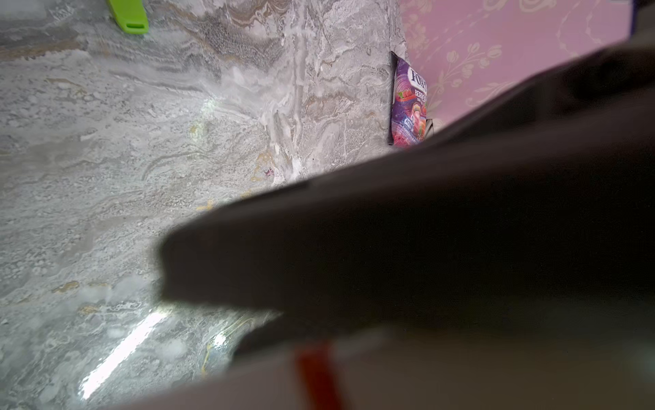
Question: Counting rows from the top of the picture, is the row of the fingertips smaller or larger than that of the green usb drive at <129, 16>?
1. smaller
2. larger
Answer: 2

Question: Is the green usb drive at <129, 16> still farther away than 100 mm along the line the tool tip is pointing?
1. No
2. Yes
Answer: 2

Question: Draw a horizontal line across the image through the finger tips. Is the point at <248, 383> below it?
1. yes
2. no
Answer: 1

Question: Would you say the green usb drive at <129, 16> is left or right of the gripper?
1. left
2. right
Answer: 1

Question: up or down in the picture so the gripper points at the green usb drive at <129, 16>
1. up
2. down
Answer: 1

